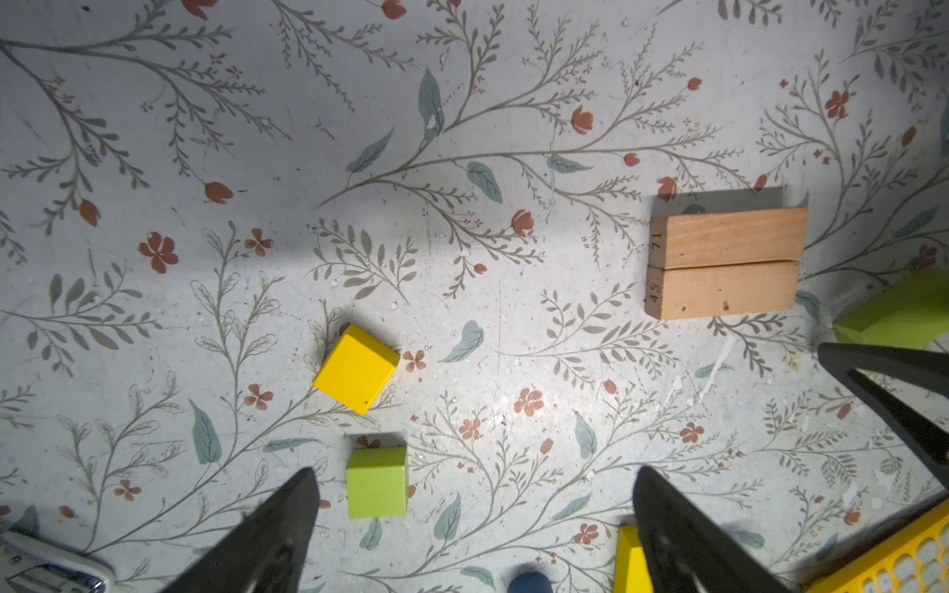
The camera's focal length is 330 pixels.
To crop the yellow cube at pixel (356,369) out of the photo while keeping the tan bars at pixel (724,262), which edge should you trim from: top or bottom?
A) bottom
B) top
A
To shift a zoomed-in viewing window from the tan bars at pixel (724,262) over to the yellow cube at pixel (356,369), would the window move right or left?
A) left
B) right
A
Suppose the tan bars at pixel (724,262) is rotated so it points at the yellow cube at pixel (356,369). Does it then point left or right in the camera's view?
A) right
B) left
B
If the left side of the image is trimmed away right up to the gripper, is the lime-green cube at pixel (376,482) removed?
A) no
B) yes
B
